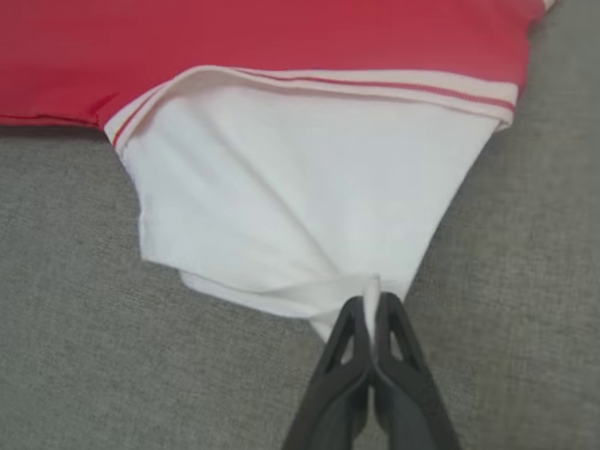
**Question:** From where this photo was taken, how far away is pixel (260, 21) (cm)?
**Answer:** Estimated at 19.5cm.

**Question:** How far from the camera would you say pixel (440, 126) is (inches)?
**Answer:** 5.8in, roughly.

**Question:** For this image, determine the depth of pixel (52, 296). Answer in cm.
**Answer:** 20.0cm from the camera.

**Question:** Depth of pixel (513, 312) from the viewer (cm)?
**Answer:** Maybe 12.9cm.

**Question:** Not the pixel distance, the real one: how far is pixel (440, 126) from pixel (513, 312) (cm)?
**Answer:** My estimate is 6.9cm.

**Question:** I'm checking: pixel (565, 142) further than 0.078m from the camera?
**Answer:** Yes.

